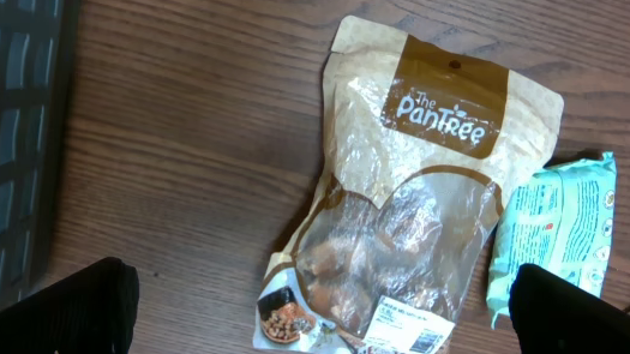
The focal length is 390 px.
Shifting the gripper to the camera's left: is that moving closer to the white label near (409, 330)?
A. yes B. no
B
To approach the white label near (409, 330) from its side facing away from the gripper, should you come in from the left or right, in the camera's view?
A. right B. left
A
